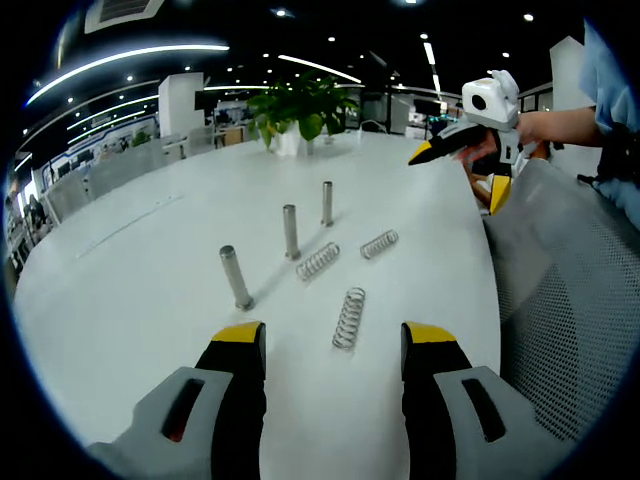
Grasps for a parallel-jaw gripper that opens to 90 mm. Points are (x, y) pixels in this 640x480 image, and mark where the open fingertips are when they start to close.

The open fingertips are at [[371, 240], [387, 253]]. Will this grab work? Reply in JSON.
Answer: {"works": true}

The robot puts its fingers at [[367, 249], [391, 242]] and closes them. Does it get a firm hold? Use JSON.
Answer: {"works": false, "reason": "too_narrow"}

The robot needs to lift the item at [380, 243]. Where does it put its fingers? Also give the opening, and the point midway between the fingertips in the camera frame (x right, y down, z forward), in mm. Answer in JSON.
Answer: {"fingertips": [[369, 239], [391, 253]], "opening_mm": 34, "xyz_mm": [58, 15, 237]}

